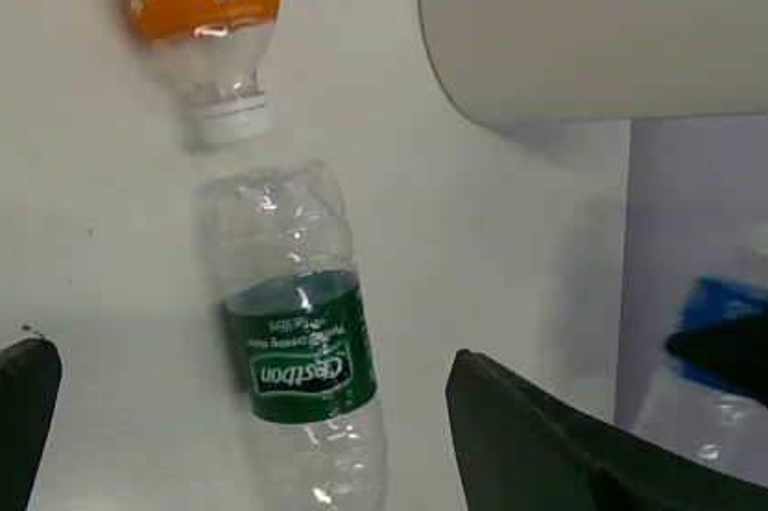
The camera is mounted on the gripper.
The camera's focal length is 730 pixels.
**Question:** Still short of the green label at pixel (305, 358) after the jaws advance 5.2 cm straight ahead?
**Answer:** yes

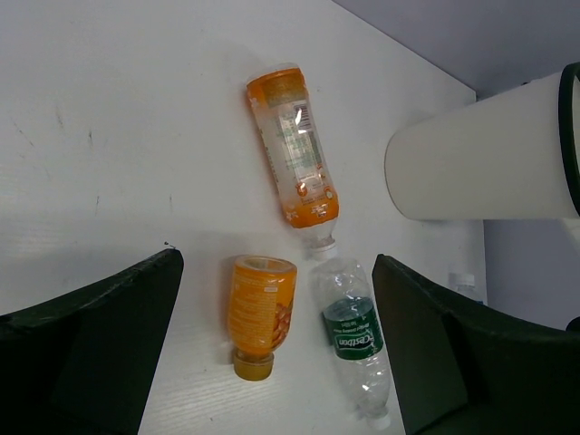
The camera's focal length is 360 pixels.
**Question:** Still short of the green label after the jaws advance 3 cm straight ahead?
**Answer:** yes

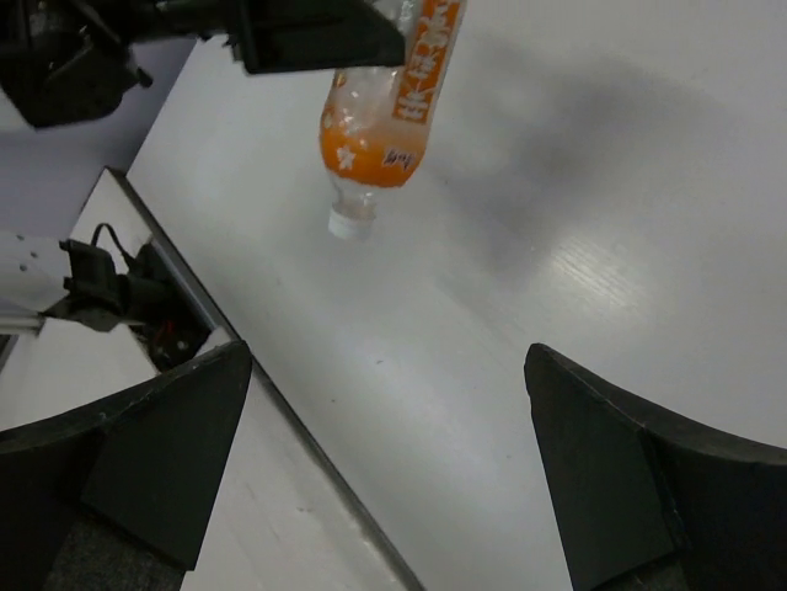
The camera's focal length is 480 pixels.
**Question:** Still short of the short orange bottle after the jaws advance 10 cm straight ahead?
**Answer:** yes

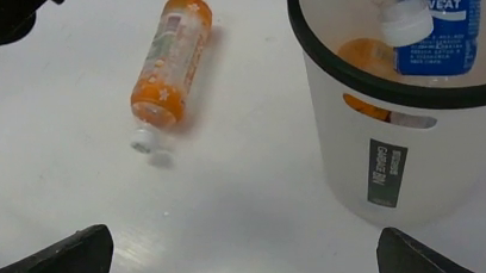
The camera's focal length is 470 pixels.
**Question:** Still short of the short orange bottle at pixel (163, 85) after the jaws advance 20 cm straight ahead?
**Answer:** yes

